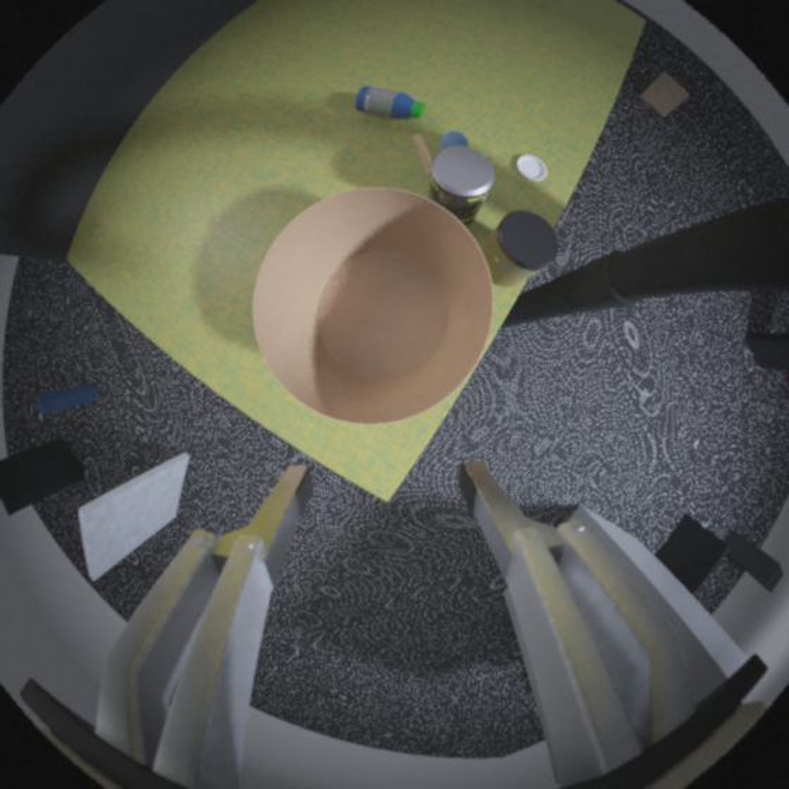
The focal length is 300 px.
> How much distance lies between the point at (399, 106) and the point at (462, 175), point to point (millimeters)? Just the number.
209
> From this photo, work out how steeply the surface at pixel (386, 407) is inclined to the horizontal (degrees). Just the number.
79
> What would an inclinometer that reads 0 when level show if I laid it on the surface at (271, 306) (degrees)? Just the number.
80
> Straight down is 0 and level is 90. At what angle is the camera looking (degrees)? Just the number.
10
